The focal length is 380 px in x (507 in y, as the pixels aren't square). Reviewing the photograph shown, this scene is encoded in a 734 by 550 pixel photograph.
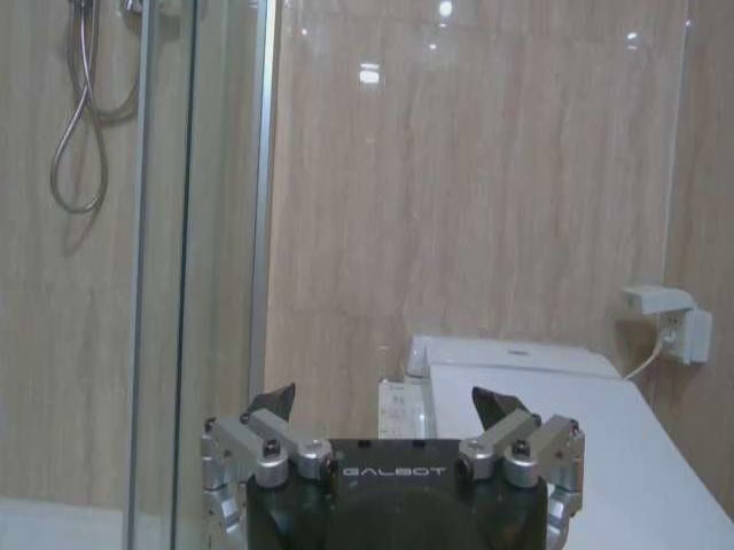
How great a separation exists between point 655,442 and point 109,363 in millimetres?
1200

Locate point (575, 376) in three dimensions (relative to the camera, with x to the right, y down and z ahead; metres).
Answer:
(0.365, 0.127, 0.660)

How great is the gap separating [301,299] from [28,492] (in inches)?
32.66

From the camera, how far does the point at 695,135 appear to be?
0.896 metres

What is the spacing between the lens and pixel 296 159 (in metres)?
0.970

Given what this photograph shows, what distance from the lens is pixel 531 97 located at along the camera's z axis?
3.112 ft

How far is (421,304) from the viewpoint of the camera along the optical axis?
0.984 metres

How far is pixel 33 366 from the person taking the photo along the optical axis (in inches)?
38.56

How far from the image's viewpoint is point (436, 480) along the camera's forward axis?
0.405 feet

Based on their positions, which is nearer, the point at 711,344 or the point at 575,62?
the point at 711,344

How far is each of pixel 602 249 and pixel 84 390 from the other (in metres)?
1.400

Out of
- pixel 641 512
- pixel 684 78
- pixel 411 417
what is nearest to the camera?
pixel 641 512

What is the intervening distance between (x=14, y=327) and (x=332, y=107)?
0.948 meters

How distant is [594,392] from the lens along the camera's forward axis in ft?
2.082

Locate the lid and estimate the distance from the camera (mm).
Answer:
(642, 470), 517 mm

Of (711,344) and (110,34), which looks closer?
(711,344)

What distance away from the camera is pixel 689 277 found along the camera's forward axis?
0.898 metres

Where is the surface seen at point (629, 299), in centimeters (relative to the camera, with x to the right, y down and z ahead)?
(62.7, 3.2, 89.4)
